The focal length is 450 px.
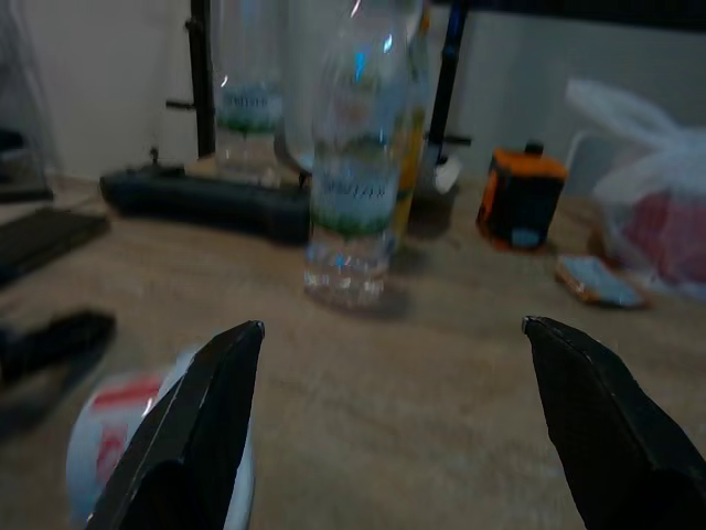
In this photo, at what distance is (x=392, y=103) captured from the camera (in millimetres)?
274

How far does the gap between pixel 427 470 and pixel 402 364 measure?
0.244 feet

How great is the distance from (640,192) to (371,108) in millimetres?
291

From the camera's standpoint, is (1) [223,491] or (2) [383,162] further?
(2) [383,162]

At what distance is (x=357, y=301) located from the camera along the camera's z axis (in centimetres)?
32.2

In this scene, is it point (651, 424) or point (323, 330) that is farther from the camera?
point (323, 330)

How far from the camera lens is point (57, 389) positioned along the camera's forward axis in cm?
22.8

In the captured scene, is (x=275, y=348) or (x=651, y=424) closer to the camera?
(x=651, y=424)

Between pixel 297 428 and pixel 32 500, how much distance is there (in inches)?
4.28

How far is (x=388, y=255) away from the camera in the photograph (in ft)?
1.091

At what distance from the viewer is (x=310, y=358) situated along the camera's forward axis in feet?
0.889

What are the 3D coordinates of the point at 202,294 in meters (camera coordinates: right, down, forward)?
(-0.109, 0.024, 0.319)

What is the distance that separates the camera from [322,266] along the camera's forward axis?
31.8 cm

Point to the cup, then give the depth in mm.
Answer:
[97, 447], 152 mm

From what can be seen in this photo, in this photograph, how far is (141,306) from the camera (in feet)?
0.977

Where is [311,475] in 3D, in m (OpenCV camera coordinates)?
(-0.020, 0.096, 0.201)

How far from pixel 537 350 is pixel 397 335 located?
202 mm

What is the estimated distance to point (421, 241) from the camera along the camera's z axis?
0.451 metres
